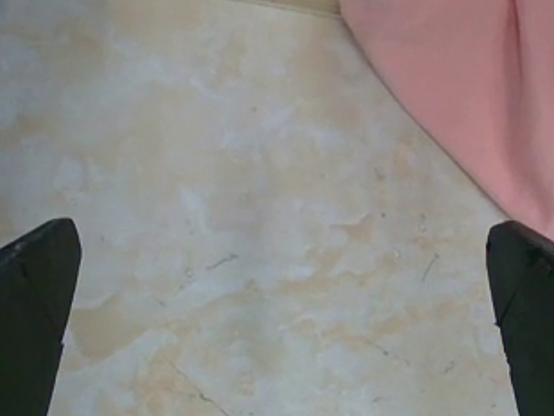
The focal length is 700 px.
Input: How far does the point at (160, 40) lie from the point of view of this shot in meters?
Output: It's 0.394m away.
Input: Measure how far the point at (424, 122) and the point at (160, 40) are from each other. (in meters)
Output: About 0.165m.
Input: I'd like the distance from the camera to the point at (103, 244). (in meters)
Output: The depth is 0.360m.
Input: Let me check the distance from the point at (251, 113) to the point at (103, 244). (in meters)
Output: ~0.111m
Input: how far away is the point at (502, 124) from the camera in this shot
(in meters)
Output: It's about 0.417m away.
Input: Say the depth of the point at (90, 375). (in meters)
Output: I'd estimate 0.345m.
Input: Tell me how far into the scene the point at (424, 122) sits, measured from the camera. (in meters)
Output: Somewhere near 0.424m.
